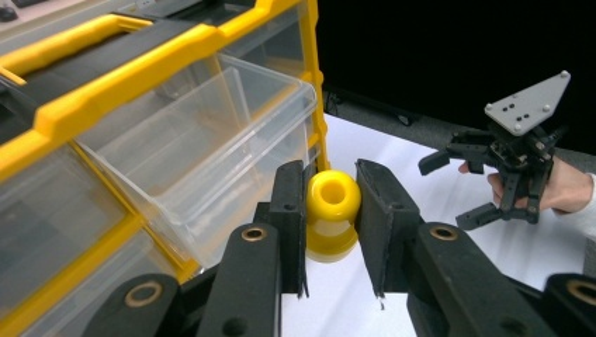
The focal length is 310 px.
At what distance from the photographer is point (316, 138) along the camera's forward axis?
1.412ft

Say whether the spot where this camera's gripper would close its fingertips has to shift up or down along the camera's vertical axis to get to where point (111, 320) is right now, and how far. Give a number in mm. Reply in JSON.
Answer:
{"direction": "down", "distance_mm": 18}

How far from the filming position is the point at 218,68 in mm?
252

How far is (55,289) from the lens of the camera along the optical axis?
0.206m

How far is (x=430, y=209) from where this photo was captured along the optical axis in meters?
0.458

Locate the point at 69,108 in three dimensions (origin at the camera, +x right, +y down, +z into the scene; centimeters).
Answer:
(-13.0, -3.4, 17.1)

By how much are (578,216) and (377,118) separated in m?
1.333

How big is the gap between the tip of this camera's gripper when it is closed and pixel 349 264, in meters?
0.331

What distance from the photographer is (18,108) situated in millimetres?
185

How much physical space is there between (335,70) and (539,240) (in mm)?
1305

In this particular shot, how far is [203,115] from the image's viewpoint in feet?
0.752

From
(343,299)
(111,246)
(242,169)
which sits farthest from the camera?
(343,299)

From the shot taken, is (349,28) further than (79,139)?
Yes

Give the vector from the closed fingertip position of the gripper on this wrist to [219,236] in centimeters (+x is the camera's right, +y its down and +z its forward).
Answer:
(-6.1, 3.7, 8.4)

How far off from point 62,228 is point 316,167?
0.338 metres

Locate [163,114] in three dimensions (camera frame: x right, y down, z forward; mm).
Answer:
(-91, -36, 204)

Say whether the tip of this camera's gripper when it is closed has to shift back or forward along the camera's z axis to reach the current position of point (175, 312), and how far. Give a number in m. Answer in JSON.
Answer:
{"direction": "back", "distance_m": 0.056}

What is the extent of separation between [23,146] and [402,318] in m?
0.387

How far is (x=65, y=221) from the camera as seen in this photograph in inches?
7.93

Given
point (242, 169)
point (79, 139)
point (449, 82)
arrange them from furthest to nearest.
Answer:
point (449, 82) → point (79, 139) → point (242, 169)

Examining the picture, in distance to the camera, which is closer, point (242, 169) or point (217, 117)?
point (242, 169)

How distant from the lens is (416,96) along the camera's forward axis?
1401mm

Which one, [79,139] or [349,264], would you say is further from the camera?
[349,264]

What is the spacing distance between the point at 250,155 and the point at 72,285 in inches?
6.62

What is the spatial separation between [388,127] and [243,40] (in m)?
1.403

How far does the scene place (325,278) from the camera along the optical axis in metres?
0.406

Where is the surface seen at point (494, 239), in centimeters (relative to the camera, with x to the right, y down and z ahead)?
(26.6, 9.7, 41.3)
